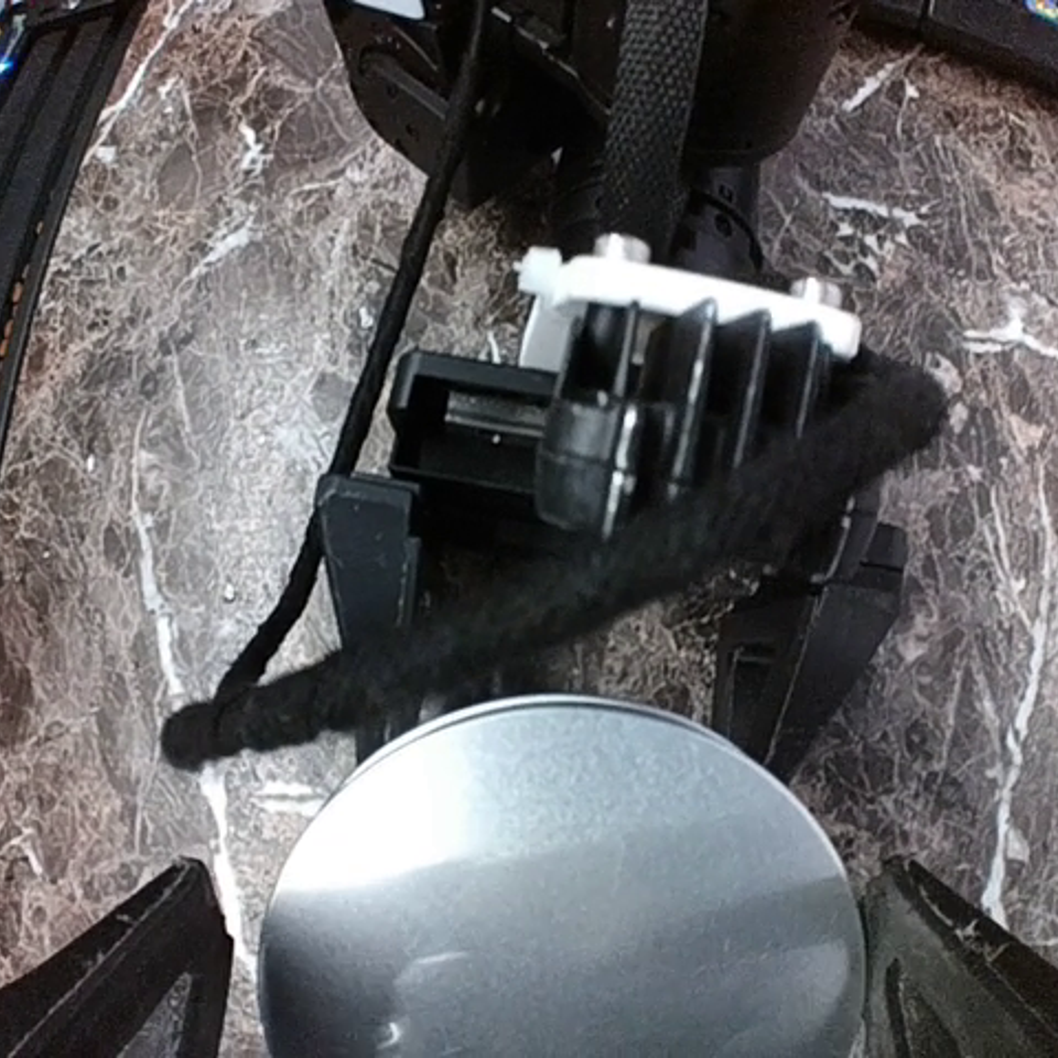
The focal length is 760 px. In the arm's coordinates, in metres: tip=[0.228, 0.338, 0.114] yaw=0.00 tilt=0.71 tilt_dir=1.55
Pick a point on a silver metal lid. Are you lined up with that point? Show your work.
Silver metal lid: at (547, 876)
Spot straight below the gripper: (541, 913)
Gap right in the picture ~ 0.001 m
Gap up in the picture ~ 0.006 m
Picture right, in the arm's axes = (cos(yaw), sin(yaw)) = (cos(0.00), sin(0.00)) = (1.000, 0.000)
Picture up, in the arm's axes = (-sin(yaw), cos(yaw)) = (0.000, 1.000)
Move = gap right * picture right + gap up * picture up = 0.001 * (1.000, 0.000) + 0.006 * (0.000, 1.000) = (0.001, 0.006) m
Goal = tip + move = (0.228, 0.338) + (0.001, 0.006) = (0.229, 0.344) m
Distance to move = sqrt(0.001**2 + 0.006**2) = 0.006 m
Lined up (within 0.02 m)? 0.006 < 0.02, so yes
